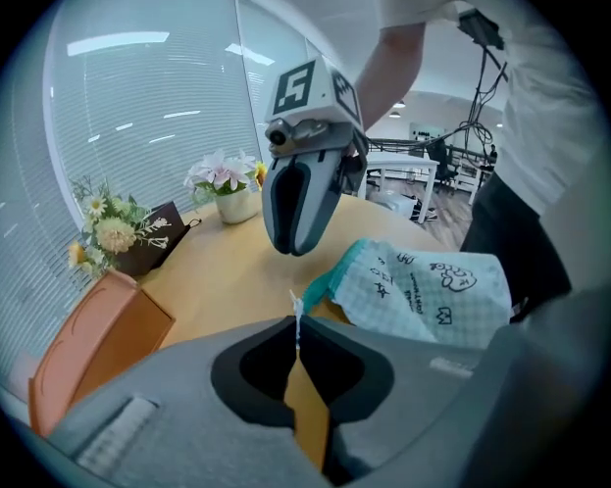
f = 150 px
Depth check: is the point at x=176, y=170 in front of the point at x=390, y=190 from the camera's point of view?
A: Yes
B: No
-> A
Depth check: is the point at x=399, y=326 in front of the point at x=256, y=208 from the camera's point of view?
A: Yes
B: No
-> A
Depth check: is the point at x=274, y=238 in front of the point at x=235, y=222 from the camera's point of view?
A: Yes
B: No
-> A
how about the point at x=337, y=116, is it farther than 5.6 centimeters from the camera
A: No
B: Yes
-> B
